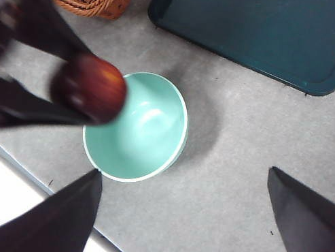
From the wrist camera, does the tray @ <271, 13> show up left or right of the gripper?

Right, judging by the image.

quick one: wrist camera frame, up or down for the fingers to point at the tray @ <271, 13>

Up, toward the tray @ <271, 13>.

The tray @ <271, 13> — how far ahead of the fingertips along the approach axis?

About 0.290 meters.

